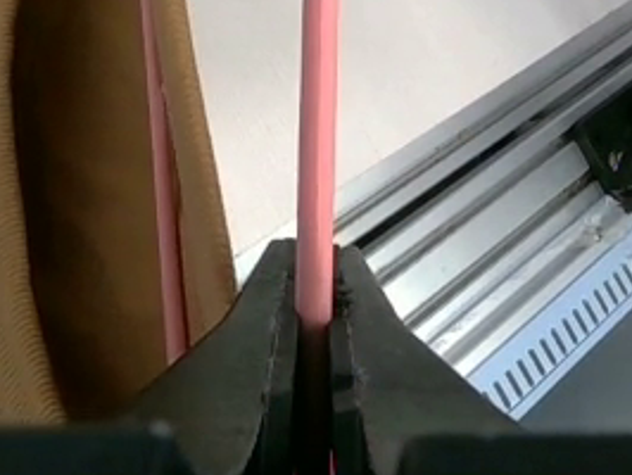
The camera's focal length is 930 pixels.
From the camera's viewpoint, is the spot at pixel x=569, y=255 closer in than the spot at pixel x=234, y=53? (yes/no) No.
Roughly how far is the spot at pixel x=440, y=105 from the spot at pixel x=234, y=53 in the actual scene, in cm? Approx. 13.7 centimeters.
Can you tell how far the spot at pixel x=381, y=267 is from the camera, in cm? Approx. 51.3 centimeters.
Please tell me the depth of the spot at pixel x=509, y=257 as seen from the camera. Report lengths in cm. Approx. 55.4 centimeters.
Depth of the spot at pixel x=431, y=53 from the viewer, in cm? Approx. 55.7 centimeters.
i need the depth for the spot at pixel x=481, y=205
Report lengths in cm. Approx. 55.3 centimeters.
